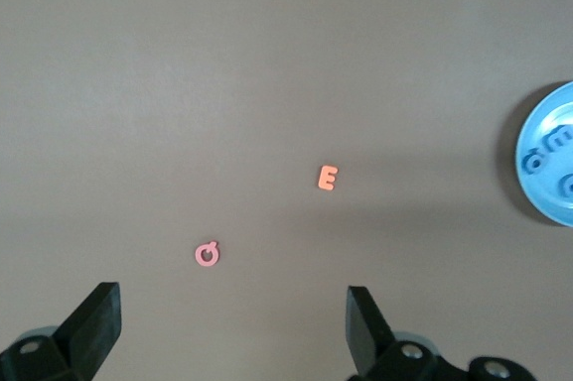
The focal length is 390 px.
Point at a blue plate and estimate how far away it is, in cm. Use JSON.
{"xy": [545, 140], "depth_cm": 50.7}
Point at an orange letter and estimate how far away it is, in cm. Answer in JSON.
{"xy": [327, 179], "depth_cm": 52.7}
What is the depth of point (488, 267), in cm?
53.4
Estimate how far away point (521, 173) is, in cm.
50.1
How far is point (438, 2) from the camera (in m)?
0.51
